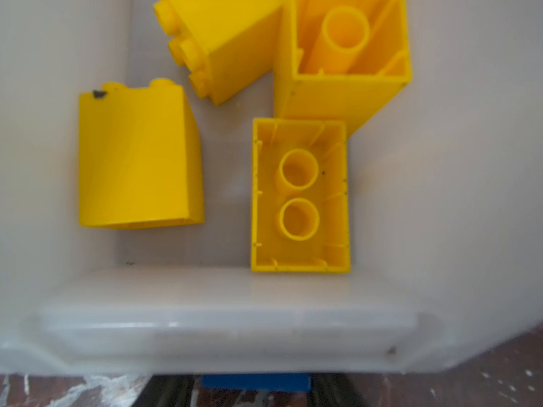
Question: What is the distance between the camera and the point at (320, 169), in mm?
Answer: Estimated at 98 mm.

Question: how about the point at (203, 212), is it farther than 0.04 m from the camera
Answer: yes

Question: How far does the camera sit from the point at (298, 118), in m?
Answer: 0.087 m or so.

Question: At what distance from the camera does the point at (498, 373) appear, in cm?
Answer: Estimated at 10.9 cm.

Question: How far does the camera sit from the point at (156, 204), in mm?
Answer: 66 mm or so.

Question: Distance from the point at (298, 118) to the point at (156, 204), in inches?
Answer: The distance is about 2.2 in.

